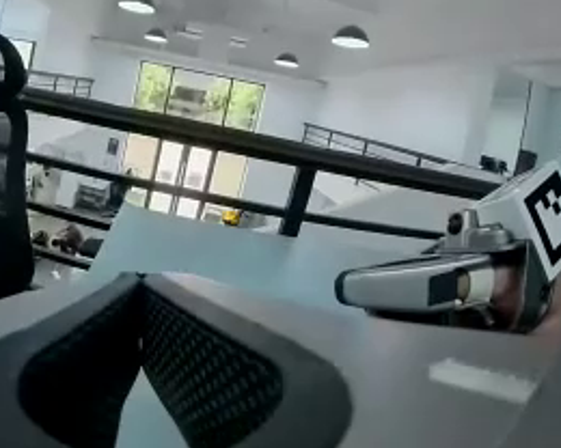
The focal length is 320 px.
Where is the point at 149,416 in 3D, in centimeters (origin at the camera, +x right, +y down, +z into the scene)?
(-12.3, 22.4, 34.7)

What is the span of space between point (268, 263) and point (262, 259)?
0.80 inches

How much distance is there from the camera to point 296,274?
0.830 meters

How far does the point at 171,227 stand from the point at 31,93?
0.630 meters

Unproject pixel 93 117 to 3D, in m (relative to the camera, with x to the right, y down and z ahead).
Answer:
(-0.551, -0.309, 0.839)

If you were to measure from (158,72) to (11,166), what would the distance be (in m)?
6.190

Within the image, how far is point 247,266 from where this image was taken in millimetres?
790

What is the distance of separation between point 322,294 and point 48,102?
3.058 feet

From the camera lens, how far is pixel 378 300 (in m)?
0.242

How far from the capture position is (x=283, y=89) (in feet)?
21.694

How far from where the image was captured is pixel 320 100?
689.4cm

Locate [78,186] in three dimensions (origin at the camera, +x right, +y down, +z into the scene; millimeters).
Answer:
(-4689, -687, 6778)

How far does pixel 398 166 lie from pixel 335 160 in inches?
9.74

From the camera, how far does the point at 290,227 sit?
117.0 cm

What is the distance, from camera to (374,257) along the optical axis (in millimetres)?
1074

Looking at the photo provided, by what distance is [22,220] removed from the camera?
615mm

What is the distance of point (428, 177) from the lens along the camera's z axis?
125.1cm
